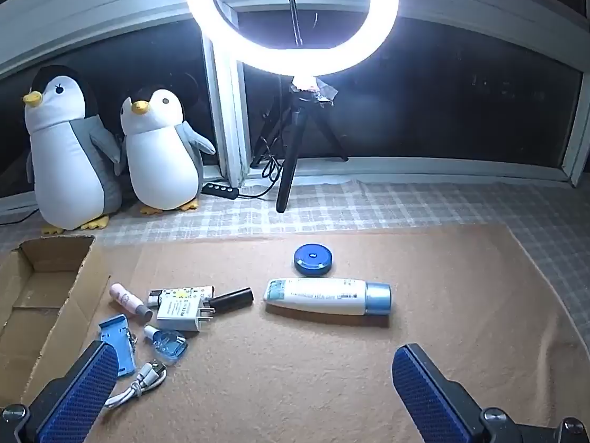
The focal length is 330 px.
If something were placed exactly halfway between the white lotion bottle located at column 312, row 294 and the small blue bottle located at column 171, row 344, would it appear to the right of the white lotion bottle located at column 312, row 294? -> No.
In image pixels, stepping by dx = x of the small blue bottle located at column 171, row 344 minus x of the white lotion bottle located at column 312, row 294 moves you which way, right or left? -> Left.
